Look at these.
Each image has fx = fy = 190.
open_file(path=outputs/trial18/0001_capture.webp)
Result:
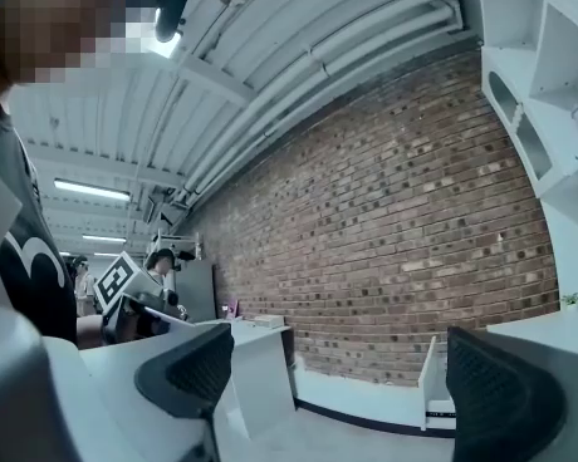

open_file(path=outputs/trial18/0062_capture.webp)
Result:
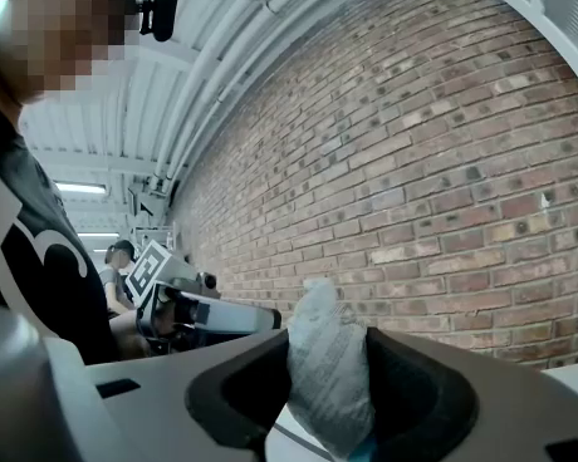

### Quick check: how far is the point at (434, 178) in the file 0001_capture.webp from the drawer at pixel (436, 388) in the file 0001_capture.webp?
distance from the point at (434, 178) in the file 0001_capture.webp to the drawer at pixel (436, 388) in the file 0001_capture.webp is roughly 105.4 cm

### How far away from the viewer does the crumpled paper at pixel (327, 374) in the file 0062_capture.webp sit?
The scene depth at the crumpled paper at pixel (327, 374) in the file 0062_capture.webp is 7.6 cm.

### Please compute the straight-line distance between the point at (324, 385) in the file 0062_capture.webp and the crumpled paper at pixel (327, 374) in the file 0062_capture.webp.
The vector from the point at (324, 385) in the file 0062_capture.webp to the crumpled paper at pixel (327, 374) in the file 0062_capture.webp has a length of 0.6 cm.

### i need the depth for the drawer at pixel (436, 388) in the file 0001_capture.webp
The range from the camera to the drawer at pixel (436, 388) in the file 0001_capture.webp is 48.4 cm.

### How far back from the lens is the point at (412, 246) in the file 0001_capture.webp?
The point at (412, 246) in the file 0001_capture.webp sits 90.5 cm from the camera.

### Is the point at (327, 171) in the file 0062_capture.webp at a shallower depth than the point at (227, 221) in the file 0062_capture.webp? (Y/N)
Y

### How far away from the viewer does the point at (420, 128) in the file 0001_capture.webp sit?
The point at (420, 128) in the file 0001_capture.webp lies at roughly 91.7 cm from the camera.

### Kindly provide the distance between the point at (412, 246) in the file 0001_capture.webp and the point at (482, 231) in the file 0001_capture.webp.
The estimated distance from the point at (482, 231) in the file 0001_capture.webp to the point at (412, 246) in the file 0001_capture.webp is 38.0 cm.

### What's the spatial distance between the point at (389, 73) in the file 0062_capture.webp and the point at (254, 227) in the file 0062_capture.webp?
Going straight from the point at (389, 73) in the file 0062_capture.webp to the point at (254, 227) in the file 0062_capture.webp covers 102.6 cm.

